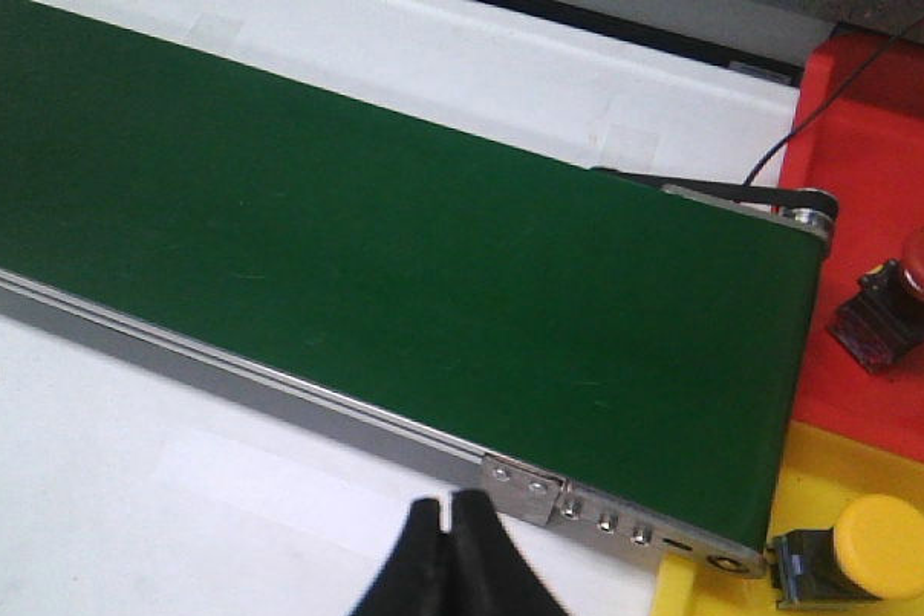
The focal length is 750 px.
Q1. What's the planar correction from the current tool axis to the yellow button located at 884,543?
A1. Right: 156 millimetres and down: 89 millimetres

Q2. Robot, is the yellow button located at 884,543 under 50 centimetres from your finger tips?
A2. Yes

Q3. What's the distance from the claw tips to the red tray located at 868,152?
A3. 433 millimetres

